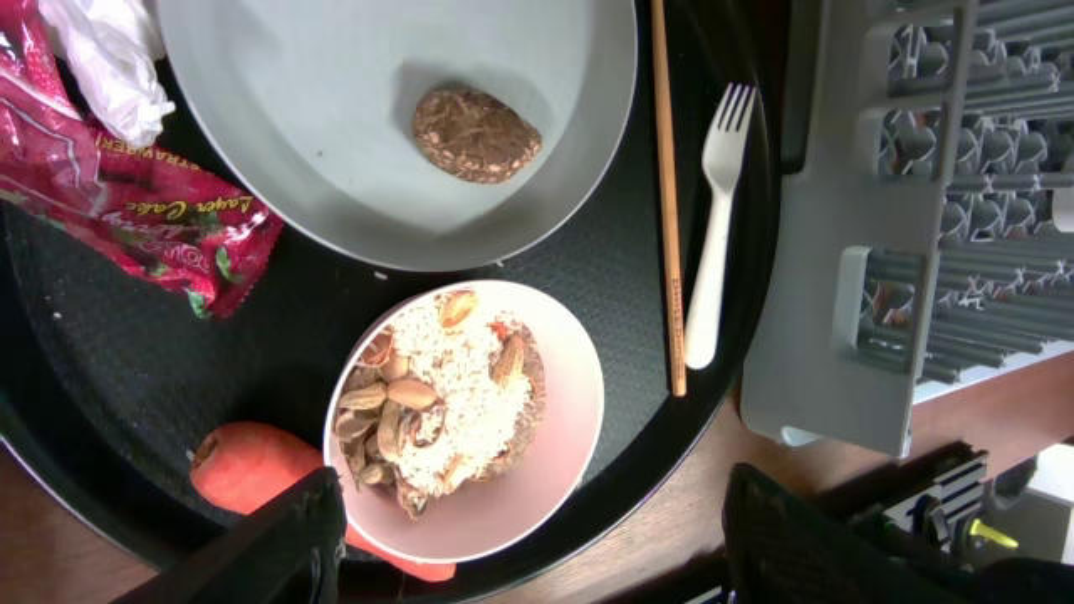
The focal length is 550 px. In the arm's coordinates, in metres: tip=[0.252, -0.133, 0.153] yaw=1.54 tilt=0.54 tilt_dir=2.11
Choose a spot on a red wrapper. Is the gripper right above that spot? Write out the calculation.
Red wrapper: pixel (180, 227)
Going straight down, the gripper lands at: (369, 317)
Error right in the picture ≈ -0.064 m
Error up in the picture ≈ 0.041 m
Picture right, in the arm's axes = (cos(yaw), sin(yaw)) = (cos(1.54), sin(1.54)) = (0.031, 1.000)
Picture up, in the arm's axes = (-sin(yaw), cos(yaw)) = (-1.000, 0.031)
Move = error right * picture right + error up * picture up = -0.064 * (0.031, 1.000) + 0.041 * (-1.000, 0.031) = (-0.043, -0.063) m
New position = tip + move = (0.252, -0.133) + (-0.043, -0.063) = (0.209, -0.196) m
Distance to move = sqrt((-0.043)^2 + (-0.063)^2) = 0.076 m
Lined up (within 0.02 m)? 0.076 >= 0.02, so no
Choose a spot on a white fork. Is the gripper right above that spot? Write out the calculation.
White fork: pixel (725, 141)
Going straight down, the gripper lands at: (369, 317)
Error right in the picture ≈ 0.194 m
Error up in the picture ≈ 0.086 m
Picture right, in the arm's axes = (cos(yaw), sin(yaw)) = (cos(1.54), sin(1.54)) = (0.031, 1.000)
Picture up, in the arm's axes = (-sin(yaw), cos(yaw)) = (-1.000, 0.031)
Move = error right * picture right + error up * picture up = 0.194 * (0.031, 1.000) + 0.086 * (-1.000, 0.031) = (-0.080, 0.197) m
New position = tip + move = (0.252, -0.133) + (-0.080, 0.197) = (0.172, 0.064) m
Distance to move = sqrt((-0.080)^2 + 0.197^2) = 0.213 m
Lined up (within 0.02 m)? 0.213 >= 0.02, so no
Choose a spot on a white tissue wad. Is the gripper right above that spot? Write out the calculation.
White tissue wad: pixel (106, 27)
Going straight down, the gripper lands at: (369, 317)
Error right in the picture ≈ -0.077 m
Error up in the picture ≈ 0.100 m
Picture right, in the arm's axes = (cos(yaw), sin(yaw)) = (cos(1.54), sin(1.54)) = (0.031, 1.000)
Picture up, in the arm's axes = (-sin(yaw), cos(yaw)) = (-1.000, 0.031)
Move = error right * picture right + error up * picture up = -0.077 * (0.031, 1.000) + 0.100 * (-1.000, 0.031) = (-0.102, -0.074) m
New position = tip + move = (0.252, -0.133) + (-0.102, -0.074) = (0.150, -0.207) m
Distance to move = sqrt((-0.102)^2 + (-0.074)^2) = 0.126 m
Lined up (within 0.02 m)? 0.126 >= 0.02, so no
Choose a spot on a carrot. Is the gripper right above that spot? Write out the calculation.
Carrot: pixel (252, 460)
Going straight down, the gripper lands at: (369, 317)
Error right in the picture ≈ -0.049 m
Error up in the picture ≈ -0.043 m
Picture right, in the arm's axes = (cos(yaw), sin(yaw)) = (cos(1.54), sin(1.54)) = (0.031, 1.000)
Picture up, in the arm's axes = (-sin(yaw), cos(yaw)) = (-1.000, 0.031)
Move = error right * picture right + error up * picture up = -0.049 * (0.031, 1.000) + (-0.043) * (-1.000, 0.031) = (0.041, -0.050) m
New position = tip + move = (0.252, -0.133) + (0.041, -0.050) = (0.293, -0.183) m
Distance to move = sqrt(0.041^2 + (-0.050)^2) = 0.065 m
Lined up (within 0.02 m)? 0.065 >= 0.02, so no
